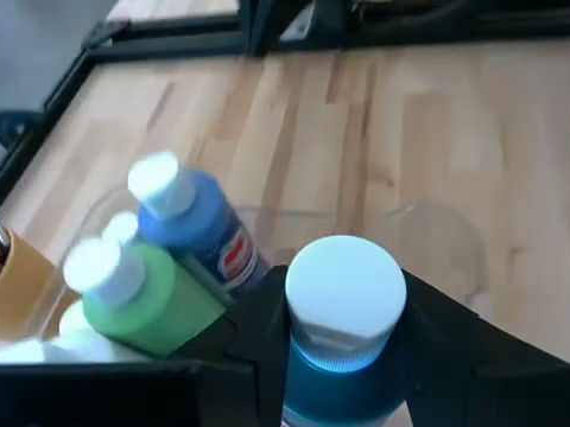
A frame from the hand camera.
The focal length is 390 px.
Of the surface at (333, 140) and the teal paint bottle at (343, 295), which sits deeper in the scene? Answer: surface at (333, 140)
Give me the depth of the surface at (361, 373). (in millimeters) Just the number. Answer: 98
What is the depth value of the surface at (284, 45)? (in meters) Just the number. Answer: 0.492
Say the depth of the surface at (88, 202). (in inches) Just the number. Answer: 16.9
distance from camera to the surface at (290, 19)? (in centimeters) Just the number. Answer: 26.1
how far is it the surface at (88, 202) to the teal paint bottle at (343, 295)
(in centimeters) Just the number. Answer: 41.3
